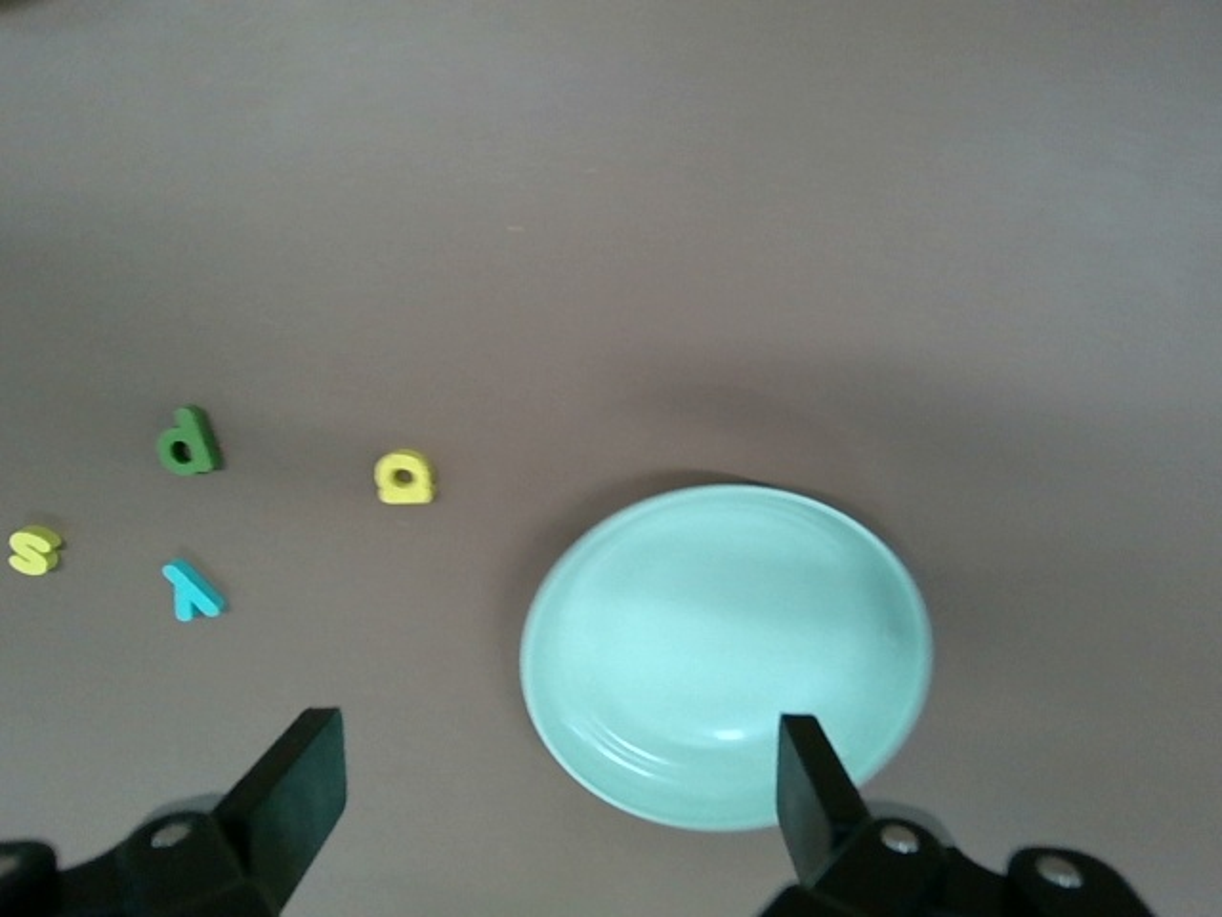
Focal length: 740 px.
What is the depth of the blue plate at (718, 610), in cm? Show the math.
Actual span ≈ 19.9 cm
Edges: (545, 742), (902, 568)
Apparent span = sqrt((902 - 545)^2 + (742 - 568)^2) = 397 px
Depth = focal length * actual span / apparent span = 740 * 19.9 / 397 = 37.1 cm
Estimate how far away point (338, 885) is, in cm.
44.9
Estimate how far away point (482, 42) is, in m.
0.299
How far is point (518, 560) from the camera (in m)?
0.373
